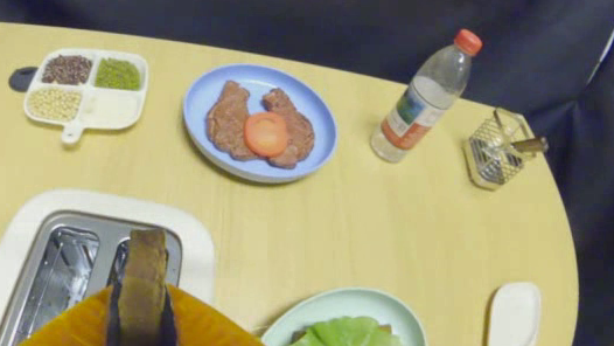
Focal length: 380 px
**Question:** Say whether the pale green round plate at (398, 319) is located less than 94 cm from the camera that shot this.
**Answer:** yes

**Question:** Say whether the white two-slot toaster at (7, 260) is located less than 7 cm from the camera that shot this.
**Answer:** no

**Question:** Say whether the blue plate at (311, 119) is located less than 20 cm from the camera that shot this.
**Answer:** no

